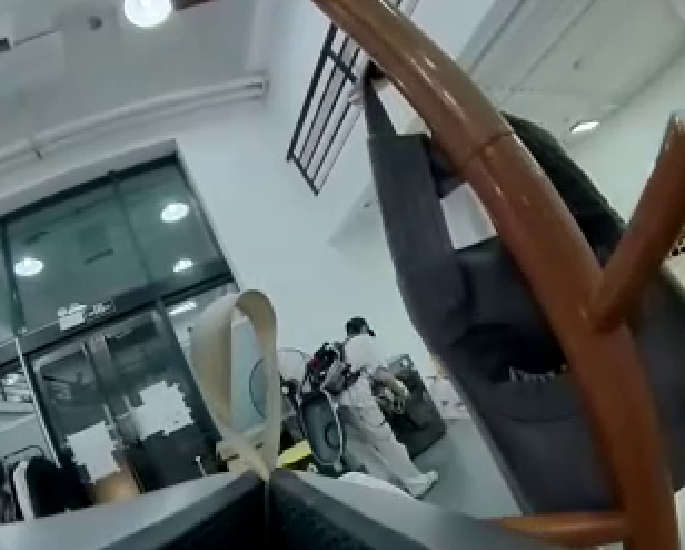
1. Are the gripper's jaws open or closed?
They look closed
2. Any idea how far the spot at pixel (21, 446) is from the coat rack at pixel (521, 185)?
4.36 m
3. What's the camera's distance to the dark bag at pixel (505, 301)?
0.18 m
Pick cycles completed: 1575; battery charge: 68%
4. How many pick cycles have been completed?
1575 cycles
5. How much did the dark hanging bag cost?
Can't tell from the photo
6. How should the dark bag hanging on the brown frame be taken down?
Lift its strap clear of the brown frame before pulling the bag away.
